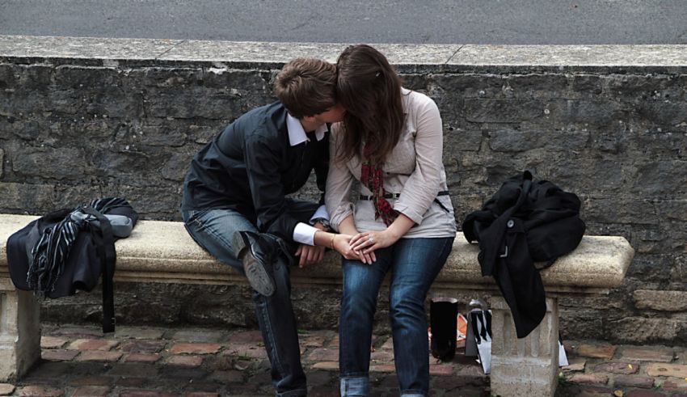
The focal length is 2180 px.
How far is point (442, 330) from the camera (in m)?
9.367
